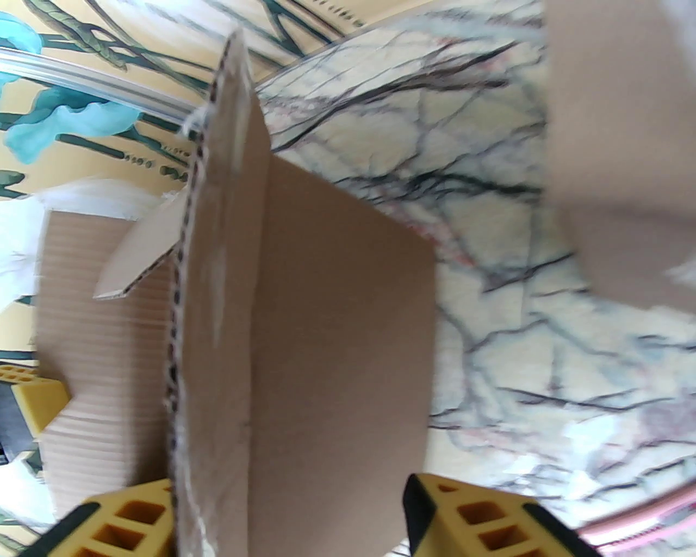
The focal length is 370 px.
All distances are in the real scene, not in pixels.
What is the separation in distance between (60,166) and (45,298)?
0.464m

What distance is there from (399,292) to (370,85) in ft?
0.776

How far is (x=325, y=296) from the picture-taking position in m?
0.160

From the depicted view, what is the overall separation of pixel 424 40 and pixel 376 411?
0.327 meters

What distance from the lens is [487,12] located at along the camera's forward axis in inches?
9.07

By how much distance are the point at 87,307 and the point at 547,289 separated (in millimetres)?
284

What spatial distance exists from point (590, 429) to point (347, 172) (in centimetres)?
29.4

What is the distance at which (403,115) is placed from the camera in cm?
29.1

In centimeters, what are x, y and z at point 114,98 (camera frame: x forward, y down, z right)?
(53.0, -33.8, -36.7)

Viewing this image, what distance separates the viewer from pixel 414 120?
0.926 ft

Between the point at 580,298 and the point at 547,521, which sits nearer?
the point at 547,521

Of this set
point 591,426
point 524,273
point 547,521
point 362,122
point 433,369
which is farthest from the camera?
point 362,122

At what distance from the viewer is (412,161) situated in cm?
27.9

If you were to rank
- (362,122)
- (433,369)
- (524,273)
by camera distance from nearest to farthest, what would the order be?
(524,273)
(433,369)
(362,122)

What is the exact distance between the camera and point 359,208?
184 millimetres

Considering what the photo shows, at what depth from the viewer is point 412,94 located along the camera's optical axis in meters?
0.287

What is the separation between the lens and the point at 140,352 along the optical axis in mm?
210

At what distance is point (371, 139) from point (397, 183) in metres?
0.059

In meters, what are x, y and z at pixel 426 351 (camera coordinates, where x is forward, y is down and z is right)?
(0.226, 0.045, 0.073)

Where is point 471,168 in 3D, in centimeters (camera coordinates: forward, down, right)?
(24.0, -8.3, 11.6)

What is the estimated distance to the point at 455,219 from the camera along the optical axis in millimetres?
246

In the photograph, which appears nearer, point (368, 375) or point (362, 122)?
point (368, 375)

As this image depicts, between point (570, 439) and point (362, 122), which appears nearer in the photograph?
point (570, 439)
